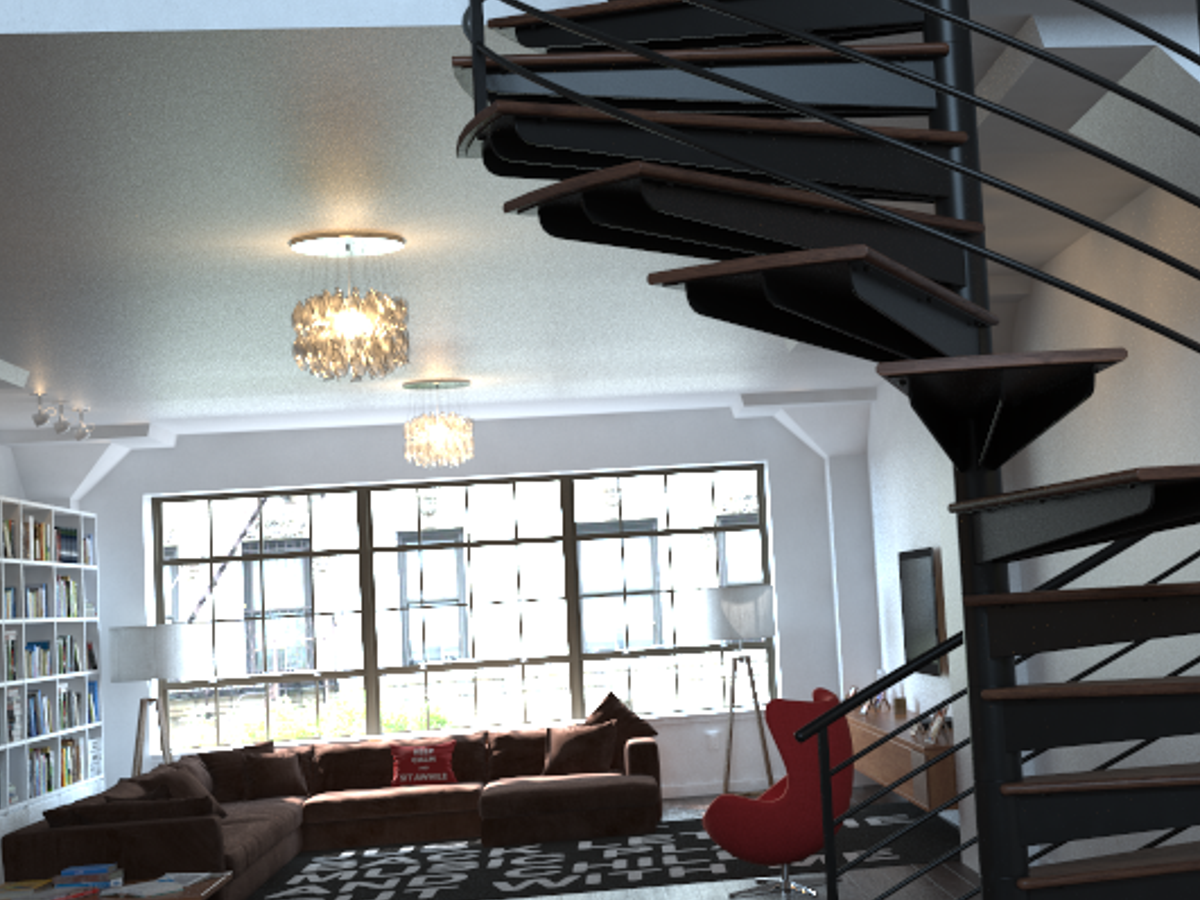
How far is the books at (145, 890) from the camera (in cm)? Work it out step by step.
Endpoints: (106, 891), (185, 888)
Physical span ≈ 38.4 cm
Span in pixels = √((185 − 106)² + (891 − 888)²) = 79 px
Focal length ≈ 2000 px
Depth = focal length × physical span / span in pixels = 2000 × 38.4 / 79 = 972.2 cm
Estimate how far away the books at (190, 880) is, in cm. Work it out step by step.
Endpoints: (159, 880), (229, 878)
Physical span ≈ 35.0 cm
Span in pixels = √((229 − 159)² + (880 − 878)²) = 70 px
Depth = focal length × physical span / span in pixels = 2000 × 35.0 / 70 = 1000.0 cm
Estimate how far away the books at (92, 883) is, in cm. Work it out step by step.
Endpoints: (55, 886), (121, 878)
Physical span ≈ 33.3 cm
Span in pixels = √((121 − 55)² + (886 − 878)²) = 66 px
Depth = focal length × physical span / span in pixels = 2000 × 33.3 / 66 = 1009.1 cm
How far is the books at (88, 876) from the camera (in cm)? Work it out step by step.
Endpoints: (54, 878), (122, 878)
Physical span ≈ 34.2 cm
Span in pixels = 122 − 54 = 68 px
Depth = focal length × physical span / span in pixels = 2000 × 34.2 / 68 = 1005.9 cm
